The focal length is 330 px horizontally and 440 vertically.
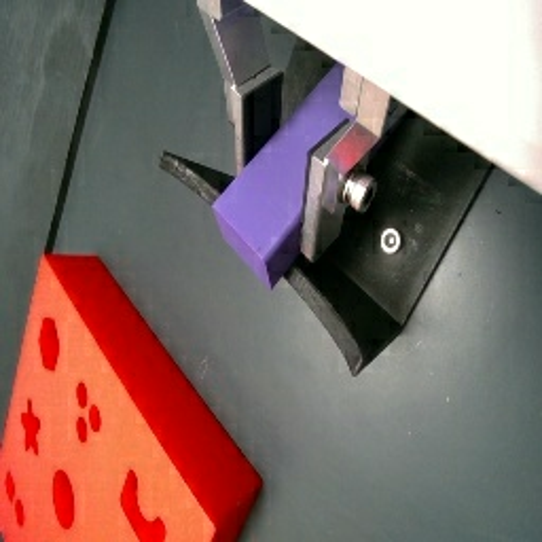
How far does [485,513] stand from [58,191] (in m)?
0.407

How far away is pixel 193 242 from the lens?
25.6 centimetres

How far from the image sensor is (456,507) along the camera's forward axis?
0.533ft

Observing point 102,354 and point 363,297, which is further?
point 102,354

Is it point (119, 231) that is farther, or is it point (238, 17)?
point (119, 231)

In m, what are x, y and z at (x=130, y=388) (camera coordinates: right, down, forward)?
(-0.092, 0.059, 0.225)

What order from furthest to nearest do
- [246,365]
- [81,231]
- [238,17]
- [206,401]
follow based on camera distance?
[81,231] → [206,401] → [246,365] → [238,17]

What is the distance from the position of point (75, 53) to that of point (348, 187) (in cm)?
31.3

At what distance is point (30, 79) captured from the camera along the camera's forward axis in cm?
31.1

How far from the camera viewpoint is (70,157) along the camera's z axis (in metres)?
0.346

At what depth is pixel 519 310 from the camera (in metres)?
0.149

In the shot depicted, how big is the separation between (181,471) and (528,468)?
0.177m

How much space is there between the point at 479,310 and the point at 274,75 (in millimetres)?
127

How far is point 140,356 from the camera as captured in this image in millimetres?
254

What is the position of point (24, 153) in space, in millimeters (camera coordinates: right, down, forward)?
(-243, -91, 331)

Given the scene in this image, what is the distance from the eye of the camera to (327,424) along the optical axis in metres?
0.199

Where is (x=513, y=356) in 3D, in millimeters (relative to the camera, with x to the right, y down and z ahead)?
(114, 29, 150)

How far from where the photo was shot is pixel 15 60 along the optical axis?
30.4 centimetres

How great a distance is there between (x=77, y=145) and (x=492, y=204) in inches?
14.31

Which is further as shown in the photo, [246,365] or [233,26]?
[246,365]

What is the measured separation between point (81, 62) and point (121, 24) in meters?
0.050

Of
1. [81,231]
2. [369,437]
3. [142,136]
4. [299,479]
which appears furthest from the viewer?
[81,231]

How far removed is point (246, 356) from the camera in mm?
230
